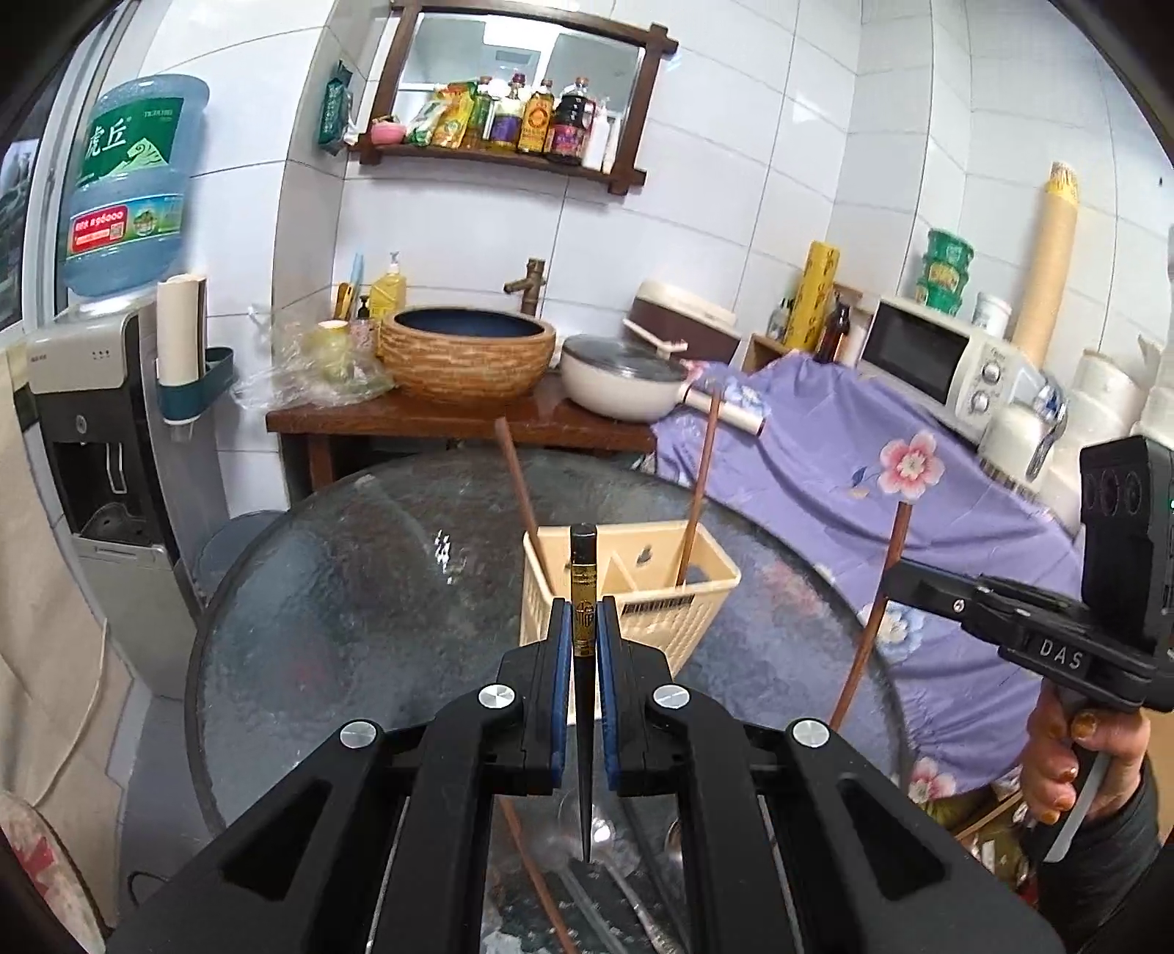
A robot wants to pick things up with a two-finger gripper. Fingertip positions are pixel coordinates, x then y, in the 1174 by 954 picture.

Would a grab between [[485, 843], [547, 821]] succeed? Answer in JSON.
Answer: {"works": true}

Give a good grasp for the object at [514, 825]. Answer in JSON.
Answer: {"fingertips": [[480, 831], [544, 815]]}

